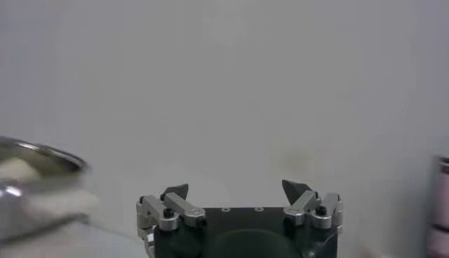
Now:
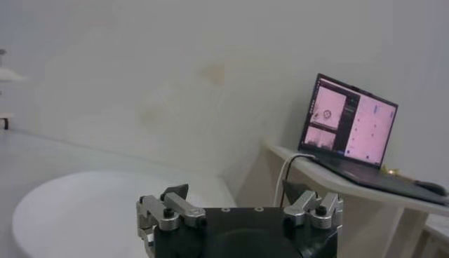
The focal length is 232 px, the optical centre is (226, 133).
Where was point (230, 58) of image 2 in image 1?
[314, 141]
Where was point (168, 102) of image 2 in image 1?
[245, 194]
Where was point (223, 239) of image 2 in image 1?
on the gripper
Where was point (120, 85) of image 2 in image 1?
[195, 177]
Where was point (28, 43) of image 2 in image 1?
[117, 141]
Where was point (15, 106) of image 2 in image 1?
[100, 200]
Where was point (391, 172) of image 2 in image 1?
out of view
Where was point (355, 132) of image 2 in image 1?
out of view
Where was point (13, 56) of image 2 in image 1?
[105, 153]
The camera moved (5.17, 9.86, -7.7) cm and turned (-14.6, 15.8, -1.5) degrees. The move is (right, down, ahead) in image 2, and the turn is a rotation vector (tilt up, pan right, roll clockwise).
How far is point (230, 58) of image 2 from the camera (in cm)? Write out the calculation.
In image 1: (314, 141)
Lens distortion: small
With the camera's turn undone = (314, 141) rotated by (14.6, -15.8, 1.5) degrees = (248, 83)
Parallax in y = 83 - 58 = 25 px
Pixels from centre = 83 - 133 = -50 px
Depth = (focal length × move down - pixels from centre × move ahead) / parallax = (232 × 9.86 - (-50) × (-7.7)) / 25 = (2287.52 - 385) / 25 = 1902.52 / 25 = 76.1 cm
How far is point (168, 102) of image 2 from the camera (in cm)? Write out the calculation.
In image 1: (245, 194)
Lens distortion: small
With the camera's turn undone = (245, 194) rotated by (14.6, -15.8, 1.5) degrees = (180, 133)
Parallax in y = 133 - 102 = 31 px
Pixels from centre = 133 - 133 = 0 px
Depth = (focal length × move down - pixels from centre × move ahead) / parallax = (232 × 9.86 - 0 × (-7.7)) / 31 = (2287.52 - 0) / 31 = 2287.52 / 31 = 73.8 cm
